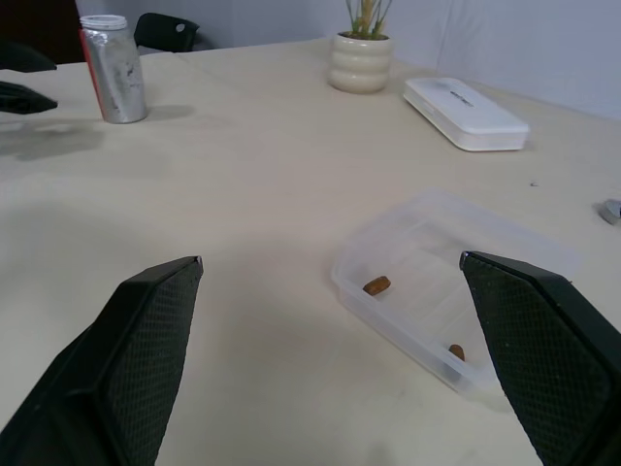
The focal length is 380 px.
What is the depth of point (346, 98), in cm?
56.5
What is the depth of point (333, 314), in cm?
23.3
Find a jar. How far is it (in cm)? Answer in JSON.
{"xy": [113, 70], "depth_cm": 40.2}
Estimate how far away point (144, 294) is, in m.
0.070
